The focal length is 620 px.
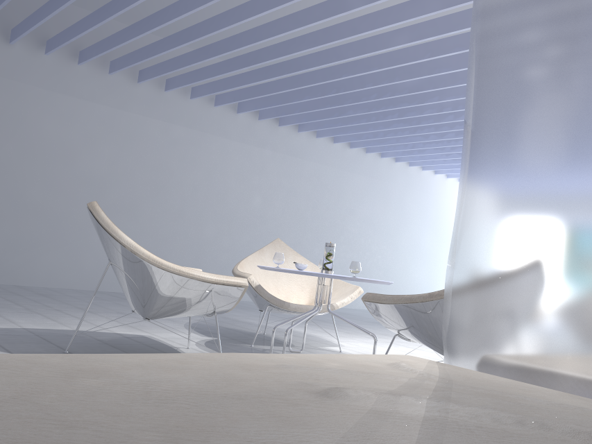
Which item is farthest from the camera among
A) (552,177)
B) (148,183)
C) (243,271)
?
(148,183)

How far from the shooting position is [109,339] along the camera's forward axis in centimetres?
361

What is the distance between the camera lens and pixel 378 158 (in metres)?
9.90

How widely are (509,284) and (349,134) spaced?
24.0 feet

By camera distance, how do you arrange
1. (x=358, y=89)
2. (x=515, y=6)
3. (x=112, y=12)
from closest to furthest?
(x=515, y=6)
(x=112, y=12)
(x=358, y=89)

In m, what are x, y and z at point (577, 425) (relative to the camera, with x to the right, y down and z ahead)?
(0.32, 0.23, 0.68)

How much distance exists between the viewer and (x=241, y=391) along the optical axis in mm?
715

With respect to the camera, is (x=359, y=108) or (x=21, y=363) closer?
(x=21, y=363)

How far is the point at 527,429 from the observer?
26.5 inches

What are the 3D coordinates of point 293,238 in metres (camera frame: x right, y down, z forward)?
(-0.04, 0.24, 8.82)

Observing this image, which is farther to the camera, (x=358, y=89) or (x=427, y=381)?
(x=358, y=89)

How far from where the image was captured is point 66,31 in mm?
6178

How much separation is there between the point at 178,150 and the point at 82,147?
46.3 inches

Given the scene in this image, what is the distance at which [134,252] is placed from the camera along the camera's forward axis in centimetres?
286

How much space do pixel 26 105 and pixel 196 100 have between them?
2.04 meters

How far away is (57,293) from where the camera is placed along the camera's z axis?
612 cm

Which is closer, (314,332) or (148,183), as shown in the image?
(314,332)

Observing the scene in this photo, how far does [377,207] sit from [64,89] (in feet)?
16.7

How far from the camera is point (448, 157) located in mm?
9307

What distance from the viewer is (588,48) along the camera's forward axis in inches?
50.4

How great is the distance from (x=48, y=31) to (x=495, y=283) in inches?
256

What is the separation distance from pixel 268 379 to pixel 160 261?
211 centimetres

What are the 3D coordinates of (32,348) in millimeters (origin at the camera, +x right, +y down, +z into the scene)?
(-1288, 621, 3044)
